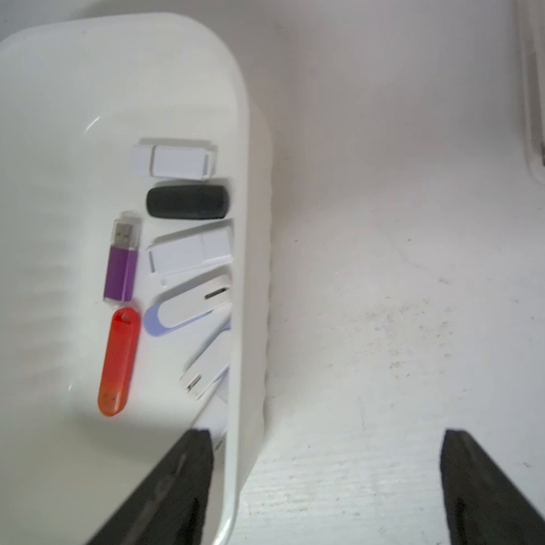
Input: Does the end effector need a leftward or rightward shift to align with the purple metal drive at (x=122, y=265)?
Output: left
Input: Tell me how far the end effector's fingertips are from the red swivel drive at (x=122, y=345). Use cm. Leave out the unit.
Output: 18.1
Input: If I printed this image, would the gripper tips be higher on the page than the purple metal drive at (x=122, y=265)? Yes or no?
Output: No.
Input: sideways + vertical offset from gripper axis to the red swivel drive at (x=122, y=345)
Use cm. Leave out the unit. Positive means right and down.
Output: (-12.0, 7.0)
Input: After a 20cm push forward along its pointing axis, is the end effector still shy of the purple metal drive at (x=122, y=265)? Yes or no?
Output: No.
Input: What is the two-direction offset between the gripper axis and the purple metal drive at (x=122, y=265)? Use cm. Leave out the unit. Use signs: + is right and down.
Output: (-12.2, 3.0)
